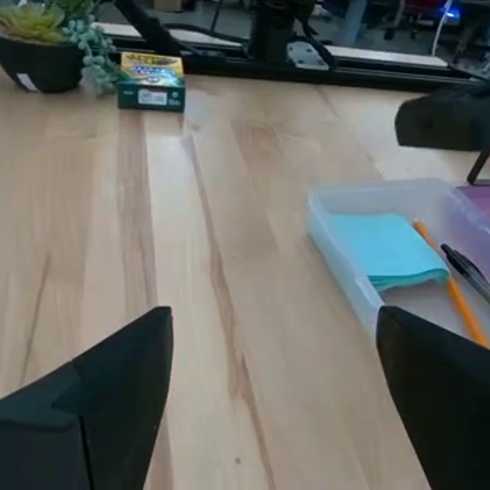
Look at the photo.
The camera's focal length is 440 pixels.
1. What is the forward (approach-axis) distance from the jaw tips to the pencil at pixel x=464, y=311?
169 mm
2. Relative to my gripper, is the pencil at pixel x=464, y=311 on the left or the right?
right
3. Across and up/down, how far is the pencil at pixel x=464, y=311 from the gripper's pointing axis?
right by 148 mm; down by 90 mm
